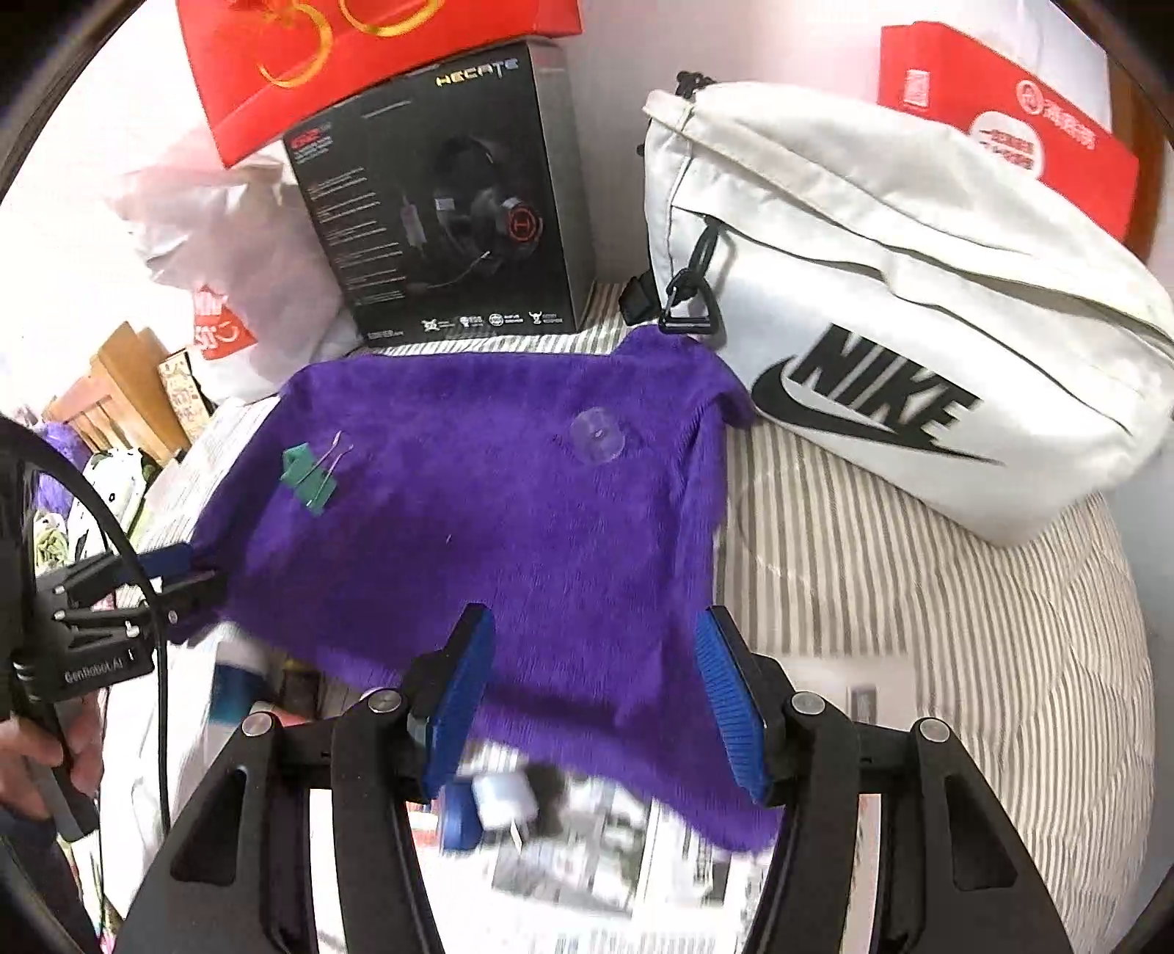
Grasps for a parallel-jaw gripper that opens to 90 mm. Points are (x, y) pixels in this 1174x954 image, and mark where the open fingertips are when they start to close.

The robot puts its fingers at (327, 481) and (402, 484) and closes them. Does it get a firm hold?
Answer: No

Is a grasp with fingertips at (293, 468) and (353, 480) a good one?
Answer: Yes

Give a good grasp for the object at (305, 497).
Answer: [[291, 510], [340, 459]]

